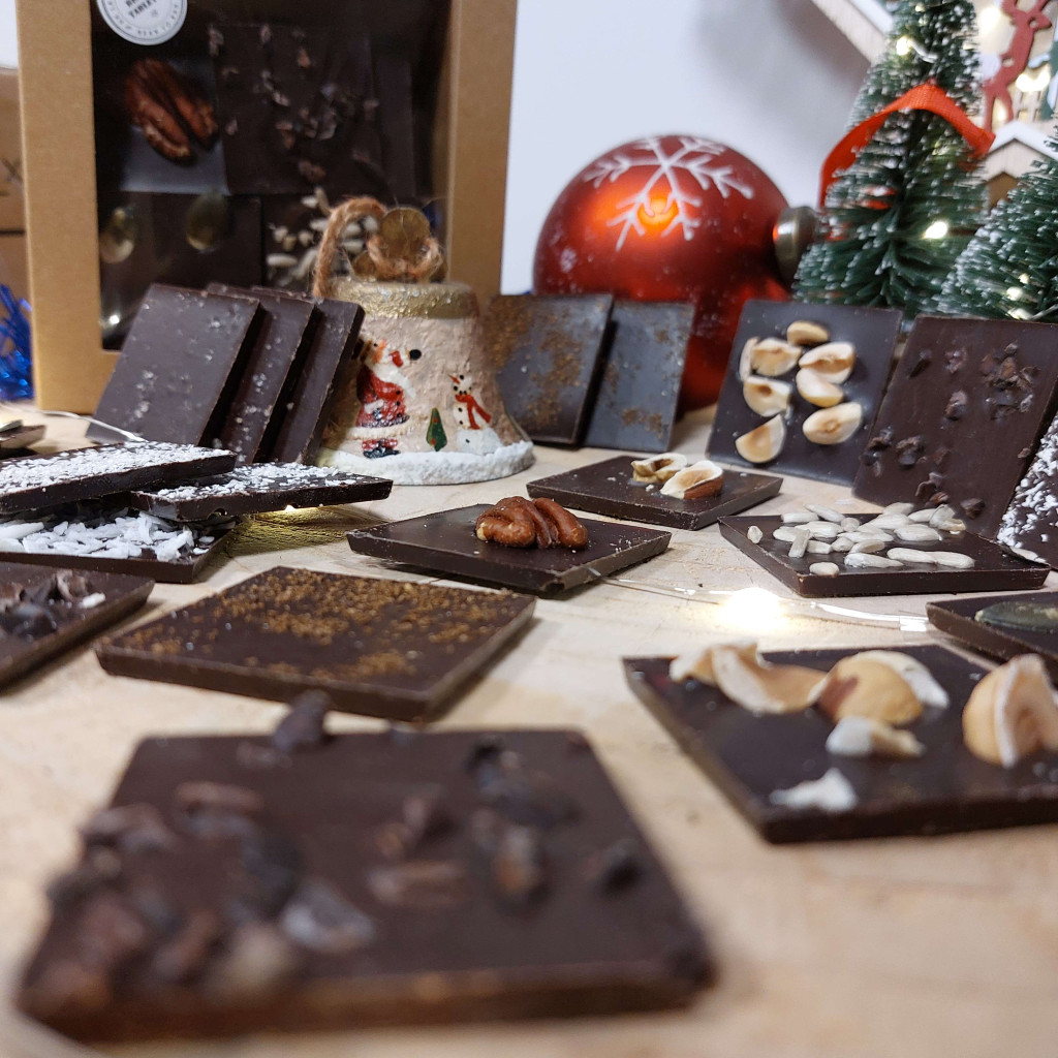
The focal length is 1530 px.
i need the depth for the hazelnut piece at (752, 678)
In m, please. 0.163 m or so.
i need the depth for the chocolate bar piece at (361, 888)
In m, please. 0.131 m or so.
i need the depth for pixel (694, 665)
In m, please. 0.166 m or so.
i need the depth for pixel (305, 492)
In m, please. 0.214 m or so.
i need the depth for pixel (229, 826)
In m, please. 0.136 m or so.
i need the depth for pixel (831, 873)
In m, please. 0.141 m or so.
